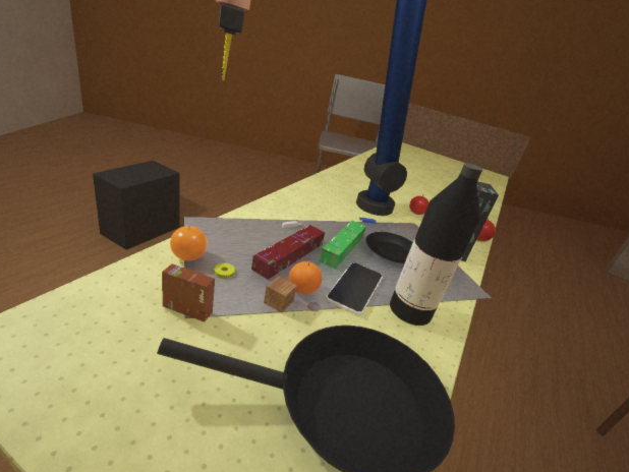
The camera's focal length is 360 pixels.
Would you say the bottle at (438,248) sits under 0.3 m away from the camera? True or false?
False
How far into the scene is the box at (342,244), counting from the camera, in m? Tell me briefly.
Roughly 0.833 m from the viewpoint.
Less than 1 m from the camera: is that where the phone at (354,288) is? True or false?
True
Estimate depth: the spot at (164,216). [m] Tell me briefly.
Looks like 1.861 m.
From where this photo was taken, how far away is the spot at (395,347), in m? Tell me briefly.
About 0.589 m.
